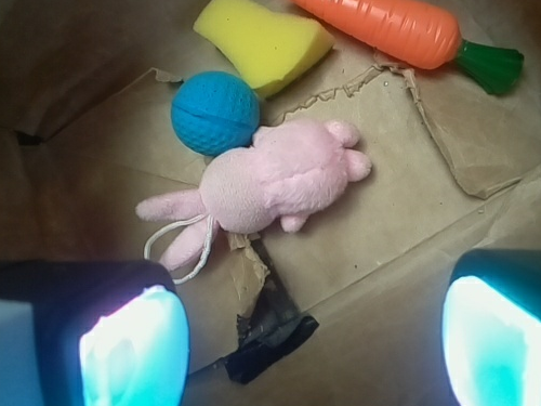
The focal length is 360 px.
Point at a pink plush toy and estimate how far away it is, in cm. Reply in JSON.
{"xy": [277, 184], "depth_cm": 15.0}
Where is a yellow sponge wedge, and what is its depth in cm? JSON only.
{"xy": [263, 40], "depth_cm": 17.0}
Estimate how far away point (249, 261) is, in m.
0.16
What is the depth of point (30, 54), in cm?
15.8
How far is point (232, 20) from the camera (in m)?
0.17
